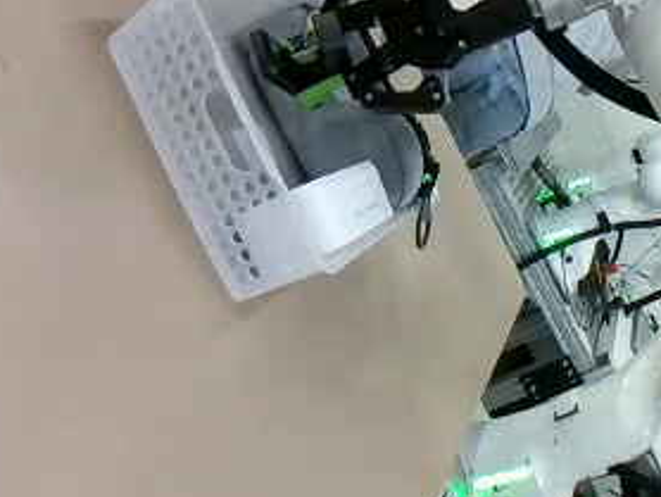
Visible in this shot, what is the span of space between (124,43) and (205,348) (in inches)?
7.95

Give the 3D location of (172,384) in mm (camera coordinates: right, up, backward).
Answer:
(-89, -73, -469)

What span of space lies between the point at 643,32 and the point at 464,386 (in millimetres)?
408

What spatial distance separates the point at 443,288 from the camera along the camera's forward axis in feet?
2.949

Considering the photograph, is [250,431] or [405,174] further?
[405,174]

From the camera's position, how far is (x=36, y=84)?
0.471m

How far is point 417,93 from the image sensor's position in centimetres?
60.3

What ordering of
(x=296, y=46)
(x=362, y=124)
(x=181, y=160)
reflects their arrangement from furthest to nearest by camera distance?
(x=362, y=124)
(x=296, y=46)
(x=181, y=160)

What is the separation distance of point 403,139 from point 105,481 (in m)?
0.409

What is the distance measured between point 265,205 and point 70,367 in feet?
0.543

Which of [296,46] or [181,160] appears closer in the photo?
[181,160]

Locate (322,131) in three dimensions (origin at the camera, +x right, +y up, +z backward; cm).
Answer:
(-0.8, 9.6, -70.7)

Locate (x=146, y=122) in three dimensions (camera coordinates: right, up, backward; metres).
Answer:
(-0.121, 0.081, -0.550)

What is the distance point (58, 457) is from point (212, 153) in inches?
8.82

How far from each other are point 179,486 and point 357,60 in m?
0.319

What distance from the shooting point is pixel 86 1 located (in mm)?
545

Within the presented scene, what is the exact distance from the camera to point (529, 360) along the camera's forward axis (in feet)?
6.952

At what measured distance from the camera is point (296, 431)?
548 millimetres

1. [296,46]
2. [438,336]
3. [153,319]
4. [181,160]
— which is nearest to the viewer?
[153,319]

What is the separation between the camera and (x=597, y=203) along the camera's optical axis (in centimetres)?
203.7

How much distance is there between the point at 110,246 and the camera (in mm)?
474

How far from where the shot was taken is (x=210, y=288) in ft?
1.772

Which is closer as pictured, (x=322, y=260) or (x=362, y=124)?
(x=322, y=260)
